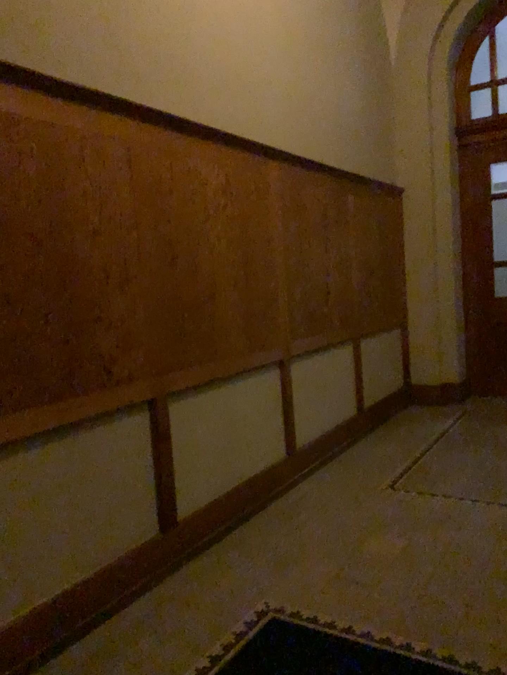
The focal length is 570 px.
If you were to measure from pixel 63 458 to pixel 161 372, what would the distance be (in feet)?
2.18

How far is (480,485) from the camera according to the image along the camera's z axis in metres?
3.59

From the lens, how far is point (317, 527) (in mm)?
3160

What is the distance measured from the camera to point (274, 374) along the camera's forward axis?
3.74 metres

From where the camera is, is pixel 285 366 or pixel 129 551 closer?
pixel 129 551

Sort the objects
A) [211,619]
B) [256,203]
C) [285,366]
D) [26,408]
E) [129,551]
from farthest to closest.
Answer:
[285,366]
[256,203]
[129,551]
[211,619]
[26,408]

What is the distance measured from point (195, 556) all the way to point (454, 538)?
1.34m

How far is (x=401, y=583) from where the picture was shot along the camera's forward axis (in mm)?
2545

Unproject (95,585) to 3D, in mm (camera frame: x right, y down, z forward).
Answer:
(-672, 1092, 2420)

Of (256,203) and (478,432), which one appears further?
(478,432)

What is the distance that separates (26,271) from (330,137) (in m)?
3.14

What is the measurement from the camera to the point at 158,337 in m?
2.77

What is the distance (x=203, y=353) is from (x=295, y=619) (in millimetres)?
1380

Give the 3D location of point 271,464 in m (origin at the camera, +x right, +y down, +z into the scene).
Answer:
(0.13, 0.88, 3.70)

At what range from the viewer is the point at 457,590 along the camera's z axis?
2461 millimetres

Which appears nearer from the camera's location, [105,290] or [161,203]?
[105,290]

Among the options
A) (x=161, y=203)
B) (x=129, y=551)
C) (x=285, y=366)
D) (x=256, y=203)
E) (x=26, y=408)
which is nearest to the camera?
(x=26, y=408)

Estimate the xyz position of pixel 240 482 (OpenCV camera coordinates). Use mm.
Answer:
(-72, 912, 3385)

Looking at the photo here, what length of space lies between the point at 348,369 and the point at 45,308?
3029 mm

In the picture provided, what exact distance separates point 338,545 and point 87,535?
1285 mm

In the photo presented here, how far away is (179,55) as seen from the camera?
2.98 m

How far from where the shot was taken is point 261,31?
371cm

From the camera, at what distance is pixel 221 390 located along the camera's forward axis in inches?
128
